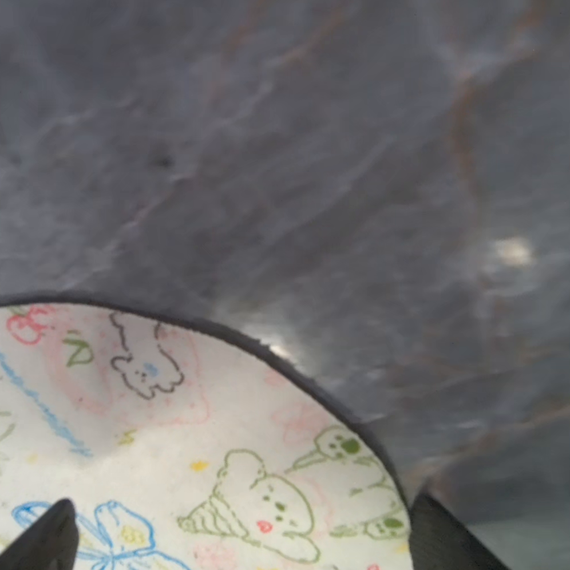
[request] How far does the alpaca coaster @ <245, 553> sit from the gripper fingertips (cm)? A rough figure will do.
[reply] 2
